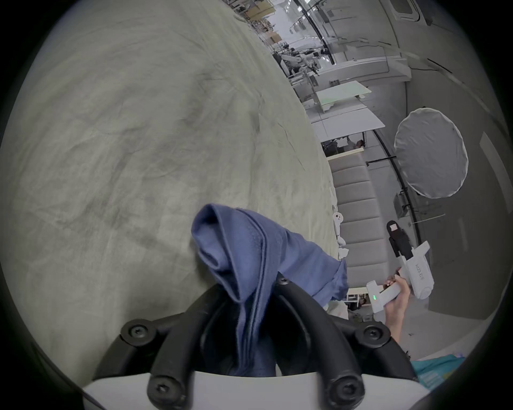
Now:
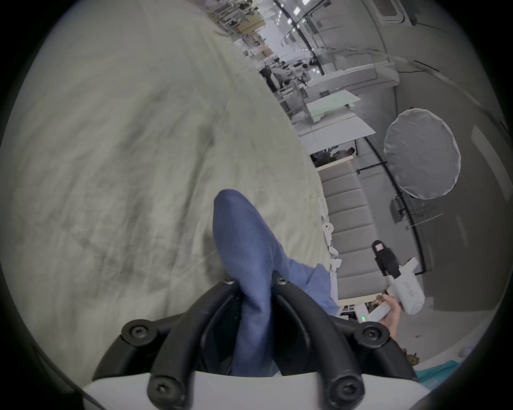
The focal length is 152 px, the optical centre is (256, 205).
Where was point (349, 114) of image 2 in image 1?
[359, 105]
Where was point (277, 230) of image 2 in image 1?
[305, 218]
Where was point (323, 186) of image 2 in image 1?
[333, 176]
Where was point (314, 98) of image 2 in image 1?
[323, 87]
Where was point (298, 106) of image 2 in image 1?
[307, 93]
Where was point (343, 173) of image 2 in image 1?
[353, 164]
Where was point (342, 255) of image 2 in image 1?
[349, 245]
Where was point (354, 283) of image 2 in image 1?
[359, 274]
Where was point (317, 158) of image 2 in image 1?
[324, 147]
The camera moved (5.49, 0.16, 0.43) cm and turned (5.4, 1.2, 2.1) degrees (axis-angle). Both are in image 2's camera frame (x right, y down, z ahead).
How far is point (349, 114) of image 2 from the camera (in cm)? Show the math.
In image 1: (359, 105)
Lens distortion: too large to triangulate
Estimated depth: about 284.7 cm
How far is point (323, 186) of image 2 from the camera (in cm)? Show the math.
In image 1: (333, 176)
Lens distortion: too large to triangulate
Estimated depth: about 123.8 cm
